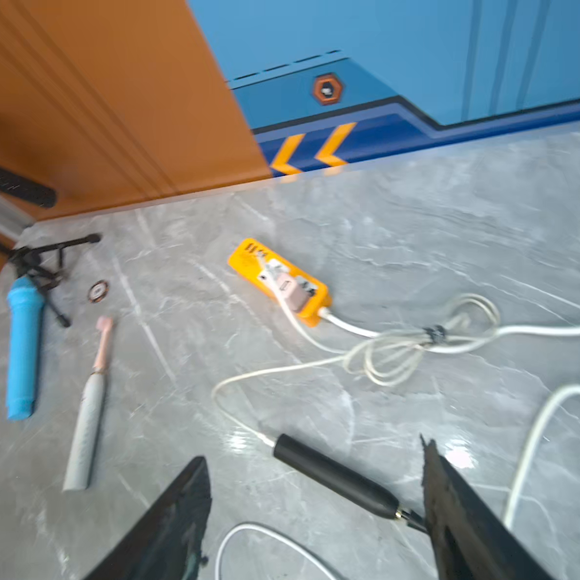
> Forward gap along the tool axis between gripper tips and the power strip?
[A] 18.8 centimeters
[B] 36.8 centimeters
[C] 141.6 centimeters
[D] 72.2 centimeters
[B]
> How far in front of the end effector tip, along its axis, is the black toothbrush?
[A] 7.0 centimeters
[B] 32.9 centimeters
[C] 15.2 centimeters
[C]
> wrist camera: gripper needs up or down to point at the black toothbrush?
[A] down
[B] up
[A]
> Say whether the power strip is left of the gripper.
[A] Yes
[B] No
[A]
